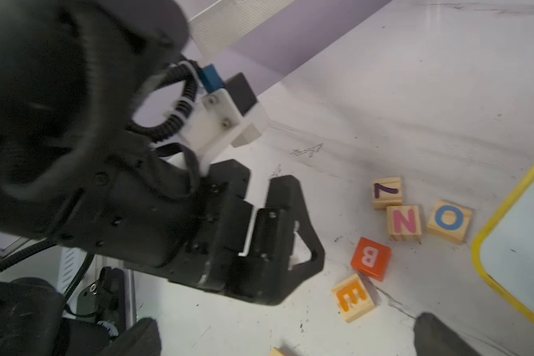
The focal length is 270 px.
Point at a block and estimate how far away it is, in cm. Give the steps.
Pixel: (371, 258)
Edge pixels: (365, 273), (378, 243)
Span in the image = sqrt((378 - 365)**2 + (273 - 243)**2) = 33 px
Physical span ~ 3.0 cm
Distance from the camera = focal length * physical span / span in the image = 270 * 3.0 / 33 = 24.5 cm
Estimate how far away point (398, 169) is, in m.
0.315
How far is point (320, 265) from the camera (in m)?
0.192
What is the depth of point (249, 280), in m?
0.137
